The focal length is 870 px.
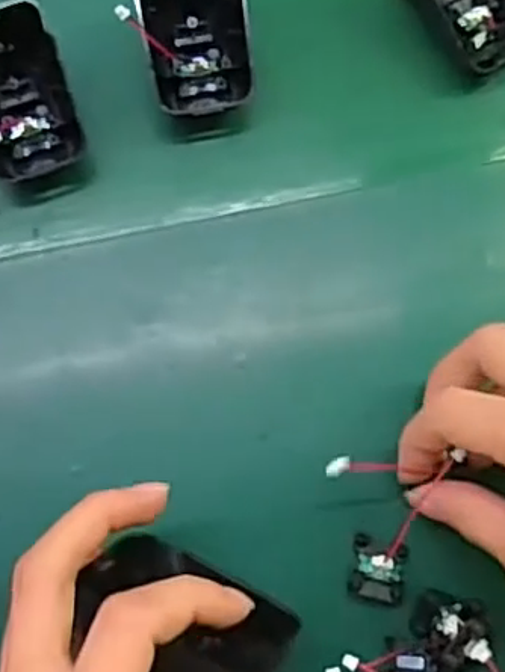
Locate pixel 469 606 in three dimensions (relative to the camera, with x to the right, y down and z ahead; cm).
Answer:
(8.0, 10.0, 32.5)

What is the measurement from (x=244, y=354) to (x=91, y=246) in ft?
0.27

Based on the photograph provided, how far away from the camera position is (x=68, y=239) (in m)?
0.37

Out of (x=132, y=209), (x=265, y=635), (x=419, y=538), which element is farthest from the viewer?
(x=132, y=209)

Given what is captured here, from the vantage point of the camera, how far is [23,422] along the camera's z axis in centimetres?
34.6

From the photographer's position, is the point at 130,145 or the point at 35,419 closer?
the point at 35,419

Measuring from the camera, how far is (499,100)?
0.40 meters

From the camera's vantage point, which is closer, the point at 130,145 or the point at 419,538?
the point at 419,538

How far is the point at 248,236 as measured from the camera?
375 mm

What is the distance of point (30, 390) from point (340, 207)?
0.502 ft

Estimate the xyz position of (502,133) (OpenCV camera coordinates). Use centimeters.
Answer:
(11.0, -8.9, 39.0)

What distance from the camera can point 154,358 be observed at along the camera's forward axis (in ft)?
1.16

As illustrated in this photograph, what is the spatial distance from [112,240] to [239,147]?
7.4cm

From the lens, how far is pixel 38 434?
1.130 feet

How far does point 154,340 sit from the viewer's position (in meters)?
0.36

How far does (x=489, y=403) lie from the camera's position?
0.926 ft

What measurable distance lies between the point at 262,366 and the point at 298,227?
6.5 cm

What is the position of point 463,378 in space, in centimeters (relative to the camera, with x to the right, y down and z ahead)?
(7.6, 1.5, 31.9)

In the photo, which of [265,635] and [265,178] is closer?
[265,635]

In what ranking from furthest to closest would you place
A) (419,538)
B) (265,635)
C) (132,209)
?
(132,209) → (419,538) → (265,635)

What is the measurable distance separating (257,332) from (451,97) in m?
0.14

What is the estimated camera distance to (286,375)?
354 millimetres

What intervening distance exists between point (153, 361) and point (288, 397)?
5.7 centimetres
